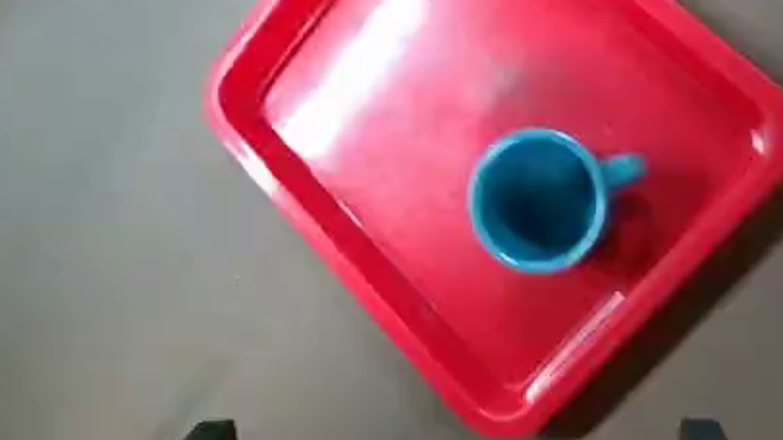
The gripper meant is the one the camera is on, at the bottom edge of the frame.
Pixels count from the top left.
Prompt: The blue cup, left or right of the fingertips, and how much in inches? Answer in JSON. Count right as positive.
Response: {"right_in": 1.1}

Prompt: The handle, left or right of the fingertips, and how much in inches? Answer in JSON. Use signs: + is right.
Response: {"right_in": 2.8}

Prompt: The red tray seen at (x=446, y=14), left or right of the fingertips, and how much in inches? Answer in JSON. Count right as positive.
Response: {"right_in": -1.3}

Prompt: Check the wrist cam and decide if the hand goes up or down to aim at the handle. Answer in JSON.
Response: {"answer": "up"}

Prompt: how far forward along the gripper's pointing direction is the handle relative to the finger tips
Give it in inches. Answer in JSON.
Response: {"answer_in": 9.6}

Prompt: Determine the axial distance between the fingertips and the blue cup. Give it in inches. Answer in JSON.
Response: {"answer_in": 11.8}

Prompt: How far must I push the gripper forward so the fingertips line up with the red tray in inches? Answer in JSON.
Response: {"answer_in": 14.0}

